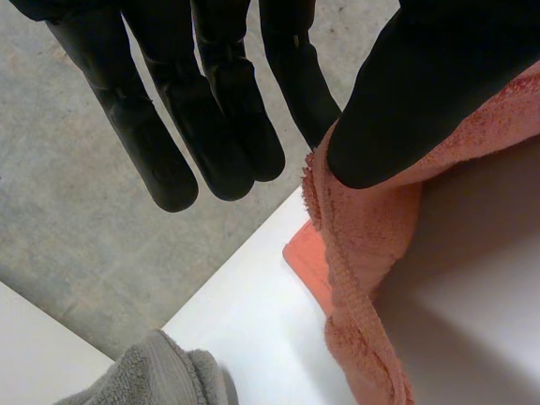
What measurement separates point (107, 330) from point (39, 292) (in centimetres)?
12.3

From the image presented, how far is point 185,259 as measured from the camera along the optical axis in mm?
634

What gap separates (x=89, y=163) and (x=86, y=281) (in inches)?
7.61

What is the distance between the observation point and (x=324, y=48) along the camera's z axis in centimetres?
63.5

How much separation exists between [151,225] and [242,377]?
0.34m

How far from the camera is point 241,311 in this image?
45.1 centimetres

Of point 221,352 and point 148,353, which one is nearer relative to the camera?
point 148,353

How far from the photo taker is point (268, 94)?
624 mm

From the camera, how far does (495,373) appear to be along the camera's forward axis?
0.20 m

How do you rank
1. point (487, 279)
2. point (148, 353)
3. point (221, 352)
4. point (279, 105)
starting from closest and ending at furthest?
point (487, 279), point (148, 353), point (221, 352), point (279, 105)

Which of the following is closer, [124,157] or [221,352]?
[221,352]

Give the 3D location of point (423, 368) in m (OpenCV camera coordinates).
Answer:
(0.094, 0.103, 0.224)

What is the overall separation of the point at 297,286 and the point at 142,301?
13.65 inches

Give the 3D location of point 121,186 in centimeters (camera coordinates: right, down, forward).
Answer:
(-23.8, -2.6, 59.0)

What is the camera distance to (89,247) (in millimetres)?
593

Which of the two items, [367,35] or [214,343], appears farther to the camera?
[367,35]

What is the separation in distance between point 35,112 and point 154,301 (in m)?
0.35

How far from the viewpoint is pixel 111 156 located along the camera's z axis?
579 mm

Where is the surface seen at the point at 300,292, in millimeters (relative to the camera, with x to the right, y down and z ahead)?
(32, 94, 382)

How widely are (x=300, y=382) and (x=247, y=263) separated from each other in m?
0.29

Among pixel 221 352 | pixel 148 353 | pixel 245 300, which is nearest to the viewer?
pixel 148 353

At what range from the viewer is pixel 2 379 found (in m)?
0.46

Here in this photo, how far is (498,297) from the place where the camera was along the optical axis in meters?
0.22
